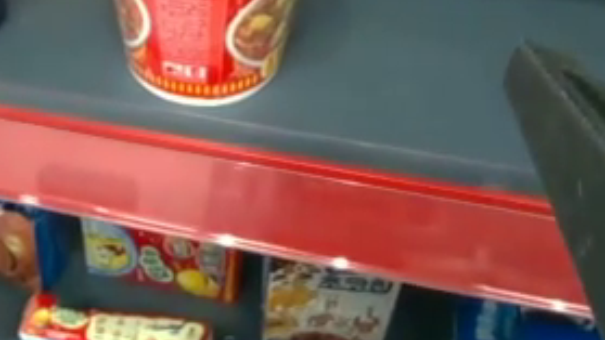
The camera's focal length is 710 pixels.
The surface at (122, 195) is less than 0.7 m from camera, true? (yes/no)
yes
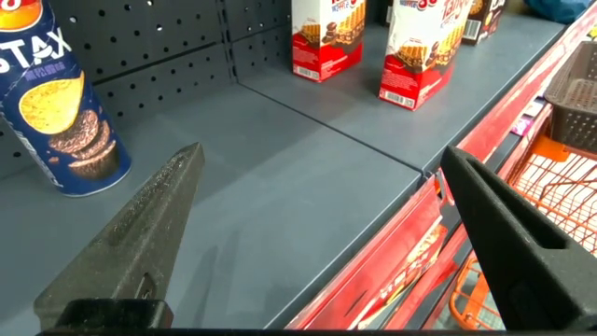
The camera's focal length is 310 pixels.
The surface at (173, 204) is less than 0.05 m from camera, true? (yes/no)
no
